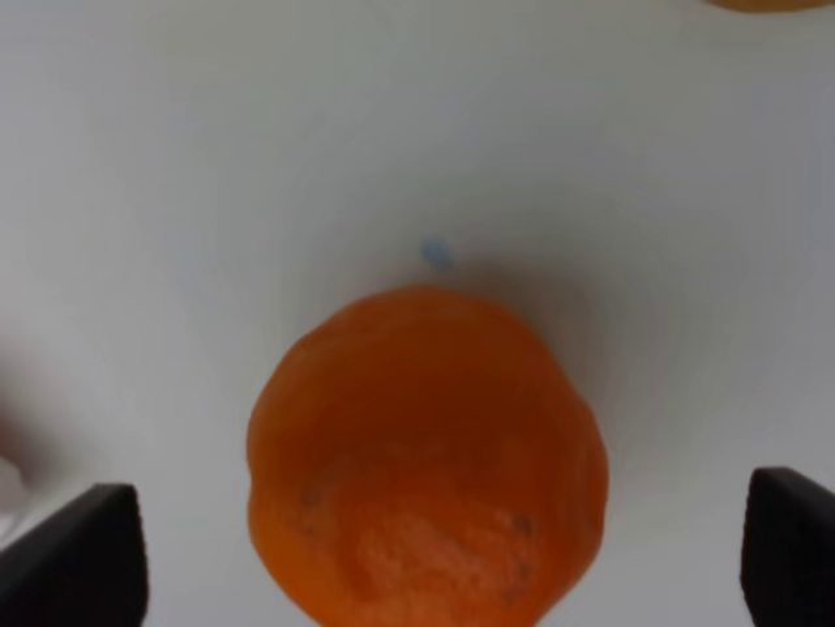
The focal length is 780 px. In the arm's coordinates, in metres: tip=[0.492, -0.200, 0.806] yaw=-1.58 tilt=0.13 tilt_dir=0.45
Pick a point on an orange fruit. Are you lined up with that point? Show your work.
Orange fruit: pixel (424, 443)
Going straight down, the gripper lands at: (450, 454)
Error right in the picture ≈ -0.005 m
Error up in the picture ≈ 0.002 m
Picture right, in the arm's axes = (cos(yaw), sin(yaw)) = (cos(-1.58), sin(-1.58)) = (-0.009, -1.000)
Picture up, in the arm's axes = (-sin(yaw), cos(yaw)) = (1.000, -0.009)
Move = error right × picture right + error up × picture up = -0.005 × (-0.009, -1.000) + 0.002 × (1.000, -0.009) = (0.002, 0.005) m
New position = tip + move = (0.492, -0.200) + (0.002, 0.005) = (0.494, -0.195) m
Distance to move = √(0.002² + 0.005²) = 0.005 m
Lined up (within 0.02 m)? 0.005 < 0.02, so yes
